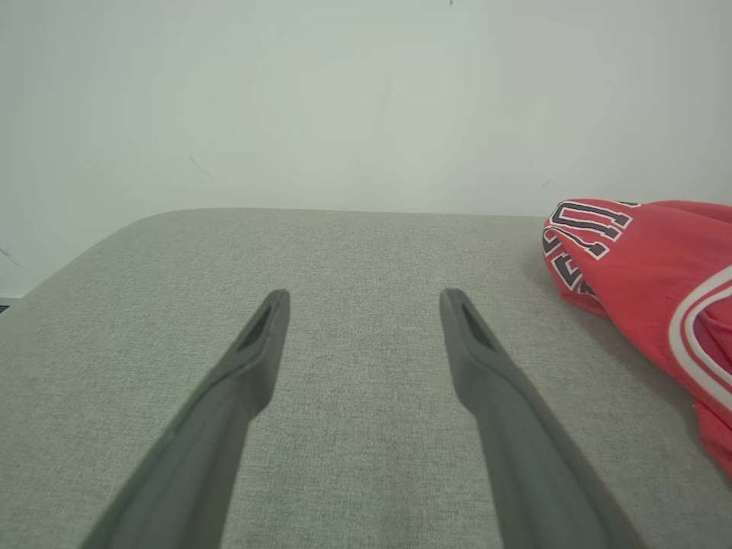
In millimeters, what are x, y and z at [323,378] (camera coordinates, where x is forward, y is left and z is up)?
(231, 26, -66)

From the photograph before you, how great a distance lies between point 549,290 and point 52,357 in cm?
38.5

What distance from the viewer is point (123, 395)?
0.22 metres

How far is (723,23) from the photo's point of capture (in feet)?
1.64

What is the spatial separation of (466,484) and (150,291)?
0.942 feet

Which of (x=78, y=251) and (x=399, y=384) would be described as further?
(x=78, y=251)

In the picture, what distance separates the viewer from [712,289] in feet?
0.72

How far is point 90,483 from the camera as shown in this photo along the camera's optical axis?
0.18 metres

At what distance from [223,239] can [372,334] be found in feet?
0.74

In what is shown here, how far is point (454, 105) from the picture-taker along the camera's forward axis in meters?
0.57

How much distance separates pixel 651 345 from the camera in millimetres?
220

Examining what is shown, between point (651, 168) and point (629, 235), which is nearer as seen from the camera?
point (629, 235)

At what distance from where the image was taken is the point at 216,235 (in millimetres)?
413

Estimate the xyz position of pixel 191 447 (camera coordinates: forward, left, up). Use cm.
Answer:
(6.1, 3.0, -3.0)

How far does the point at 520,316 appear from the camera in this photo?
0.28 meters

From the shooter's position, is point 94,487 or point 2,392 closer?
point 94,487

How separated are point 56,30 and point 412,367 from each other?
0.73m
